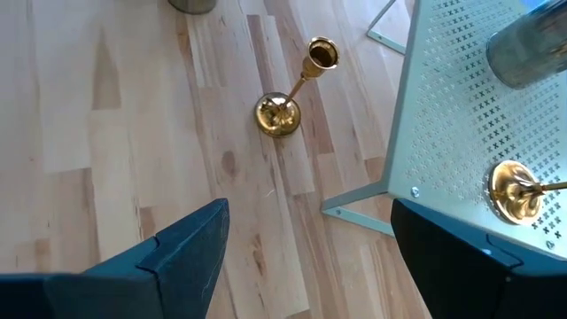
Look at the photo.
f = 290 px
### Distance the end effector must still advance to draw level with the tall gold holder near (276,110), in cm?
29.6

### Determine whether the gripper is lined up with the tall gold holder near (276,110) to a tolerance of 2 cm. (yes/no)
no

